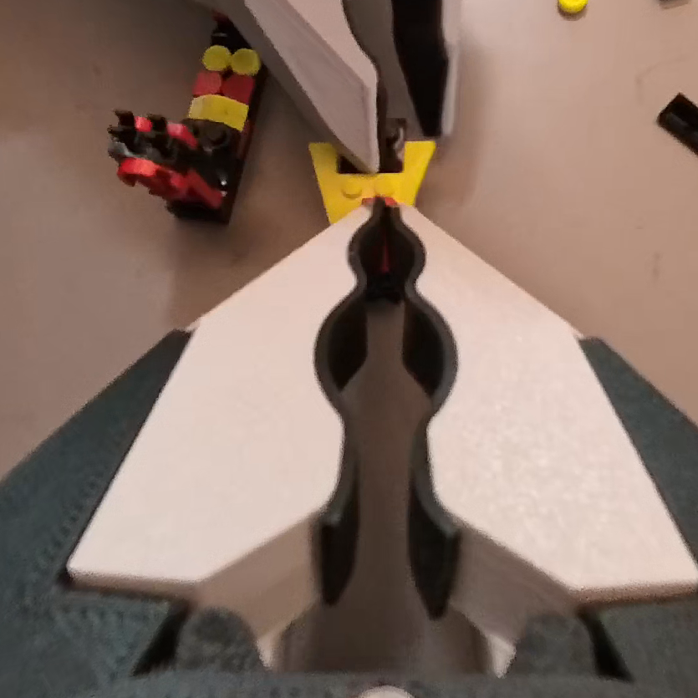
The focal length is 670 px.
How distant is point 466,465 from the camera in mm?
77

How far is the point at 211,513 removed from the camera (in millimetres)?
74

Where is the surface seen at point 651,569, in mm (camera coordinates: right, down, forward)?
(30, 21, 67)

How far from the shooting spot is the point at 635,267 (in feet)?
0.53

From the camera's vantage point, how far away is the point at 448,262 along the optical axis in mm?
110

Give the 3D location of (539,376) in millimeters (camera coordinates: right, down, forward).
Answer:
(25, 3, 87)

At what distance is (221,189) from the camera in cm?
17.7

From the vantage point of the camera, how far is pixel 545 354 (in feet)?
0.30

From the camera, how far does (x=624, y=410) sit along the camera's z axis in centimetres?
8.2

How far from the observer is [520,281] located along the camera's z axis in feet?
0.55

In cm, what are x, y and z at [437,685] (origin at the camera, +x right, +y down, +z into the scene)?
(0.7, 2.6, 5.6)

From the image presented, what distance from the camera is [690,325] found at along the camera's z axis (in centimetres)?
15.7
